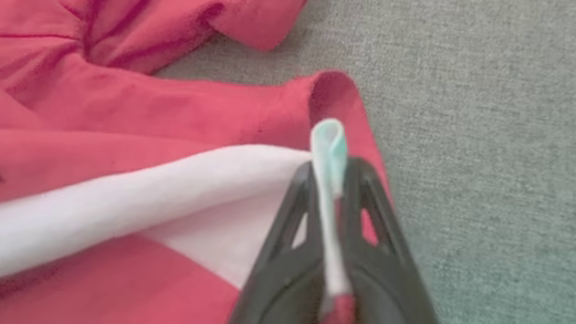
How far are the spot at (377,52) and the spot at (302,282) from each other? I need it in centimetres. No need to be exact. 12 cm
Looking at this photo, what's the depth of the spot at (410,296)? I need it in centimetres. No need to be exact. 7 cm
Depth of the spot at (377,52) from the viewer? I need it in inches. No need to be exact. 7 in
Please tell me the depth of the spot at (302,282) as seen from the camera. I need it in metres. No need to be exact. 0.08 m
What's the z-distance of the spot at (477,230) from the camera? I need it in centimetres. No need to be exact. 14 cm
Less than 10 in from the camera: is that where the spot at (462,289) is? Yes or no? yes
